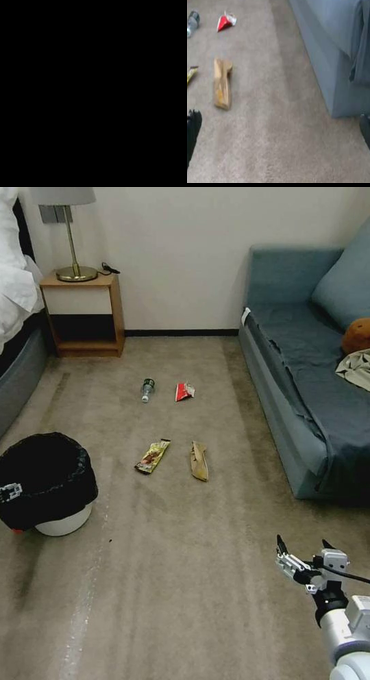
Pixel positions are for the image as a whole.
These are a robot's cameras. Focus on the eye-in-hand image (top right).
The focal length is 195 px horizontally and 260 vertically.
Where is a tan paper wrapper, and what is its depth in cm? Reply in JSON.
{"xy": [222, 82], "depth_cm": 67.4}
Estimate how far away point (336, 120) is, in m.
0.581
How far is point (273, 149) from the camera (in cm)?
54.1
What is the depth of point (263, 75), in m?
0.773
